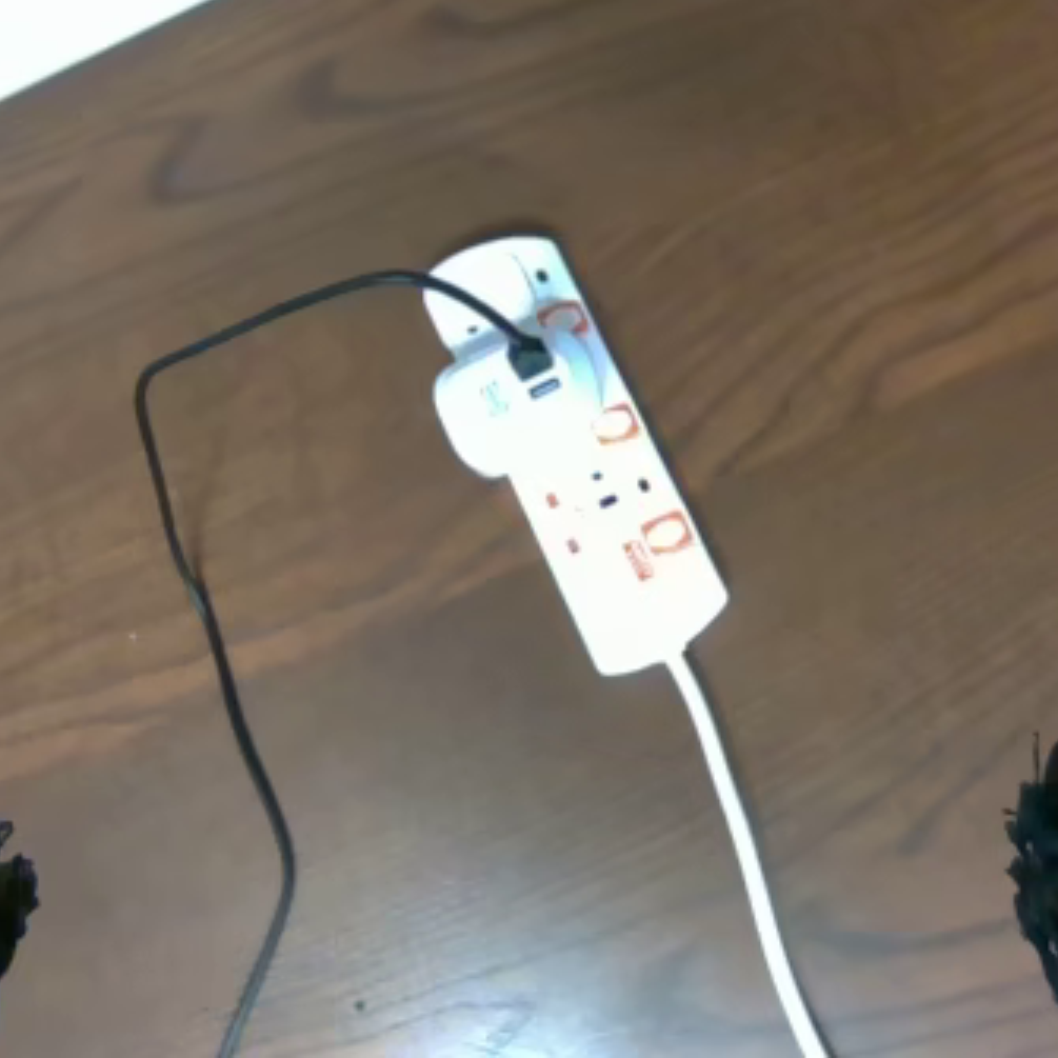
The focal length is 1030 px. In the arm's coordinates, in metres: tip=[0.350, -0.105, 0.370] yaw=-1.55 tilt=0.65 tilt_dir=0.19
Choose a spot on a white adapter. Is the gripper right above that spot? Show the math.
White adapter: pixel (544, 431)
Going straight down, the gripper lands at: (593, 738)
Offset right in the image ≈ -0.016 m
Offset up in the image ≈ 0.130 m
Image right, in the arm's axes = (cos(yaw), sin(yaw)) = (cos(-1.55), sin(-1.55)) = (0.021, -1.000)
Image up, in the arm's axes = (-sin(yaw), cos(yaw)) = (1.000, 0.021)
Move = offset right × image right + offset up × image up = -0.016 × (0.021, -1.000) + 0.130 × (1.000, 0.021) = (0.130, 0.019) m
Goal = tip + move = (0.350, -0.105) + (0.130, 0.019) = (0.480, -0.086) m
Distance to move = √(0.130² + 0.019²) = 0.131 m
Lined up (within 0.02 m)? 0.131 ≥ 0.02, so no
